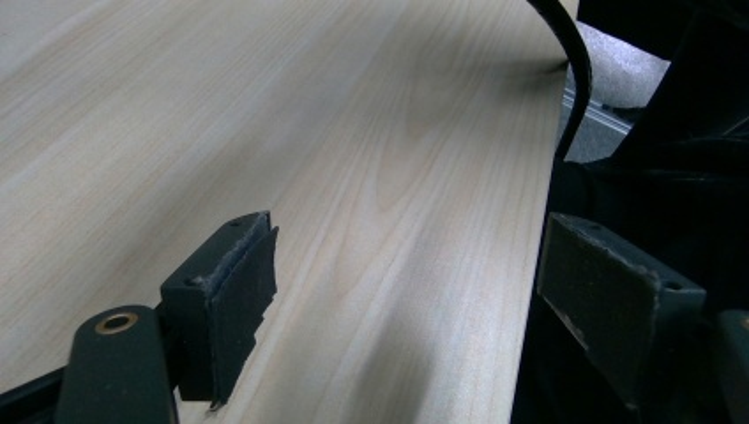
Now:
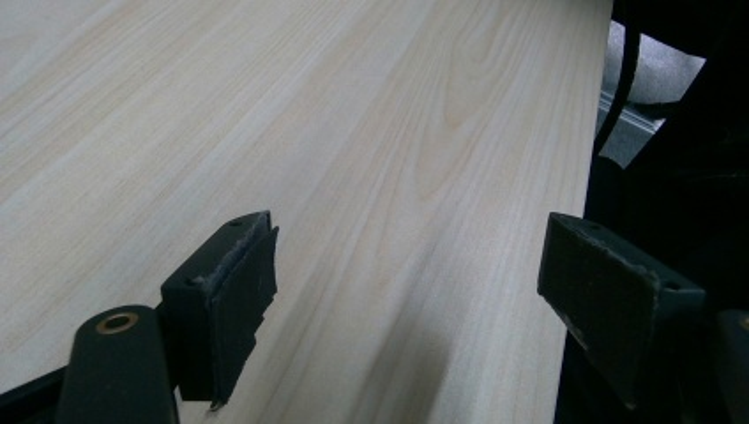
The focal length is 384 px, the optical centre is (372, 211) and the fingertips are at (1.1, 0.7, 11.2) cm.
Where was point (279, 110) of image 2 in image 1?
[241, 124]
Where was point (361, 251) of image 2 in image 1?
[319, 264]
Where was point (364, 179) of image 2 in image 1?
[325, 192]
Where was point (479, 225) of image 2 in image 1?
[439, 235]
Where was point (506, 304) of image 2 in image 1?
[464, 314]
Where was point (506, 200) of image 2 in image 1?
[466, 210]
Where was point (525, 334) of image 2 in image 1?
[483, 343]
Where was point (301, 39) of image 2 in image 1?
[265, 53]
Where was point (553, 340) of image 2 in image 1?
[511, 347]
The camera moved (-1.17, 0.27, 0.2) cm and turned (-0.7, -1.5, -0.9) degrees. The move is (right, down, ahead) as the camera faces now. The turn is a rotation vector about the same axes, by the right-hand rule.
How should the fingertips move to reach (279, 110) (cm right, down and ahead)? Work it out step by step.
Match in image 1: (241, 124)
Lens distortion: small
With the camera's turn undone = (241, 124) rotated by (0.7, 1.5, 0.9) degrees = (253, 118)
Parallax in x = 253 - 279 = -26 px
Pixels from centre = 253 - 372 = -119 px
Depth = (focal length * move right - pixels from centre * move ahead) / parallax = (384 * (-1.17) - (-119) * 0.2) / (-26) = (-449.28 - (-23.8)) / (-26) = -425.48 / (-26) = 16.4 cm
Right of the camera = (x - centre x) * depth / focal length = (279 - 372) * 16.4 / 384 = -4.0 cm
Down from the camera = (y - centre y) * depth / focal length = (110 - 211) * 16.4 / 384 = -4.3 cm
From the fingertips = (right, down, depth) - fingertips = (-4.0, -4.3, 16.4) - (1.1, 0.7, 11.2) = (-5.1, -5.0, 5.2) cm
Between the fingers? no
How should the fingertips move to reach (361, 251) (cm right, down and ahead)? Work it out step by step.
Match in image 1: (319, 264)
Lens distortion: small
With the camera's turn undone = (319, 264) rotated by (0.7, 1.5, 0.9) degrees = (329, 258)
Parallax in x = 329 - 361 = -32 px
Pixels from centre = 329 - 372 = -43 px
Depth = (focal length * move right - pixels from centre * move ahead) / parallax = (384 * (-1.17) - (-43) * 0.2) / (-32) = (-449.28 - (-8.6)) / (-32) = -440.68 / (-32) = 13.8 cm
Right of the camera = (x - centre x) * depth / focal length = (361 - 372) * 13.8 / 384 = -0.4 cm
Down from the camera = (y - centre y) * depth / focal length = (251 - 211) * 13.8 / 384 = 1.4 cm
From the fingertips = (right, down, depth) - fingertips = (-0.4, 1.4, 13.8) - (1.1, 0.7, 11.2) = (-1.5, 0.7, 2.6) cm
Between the fingers? no
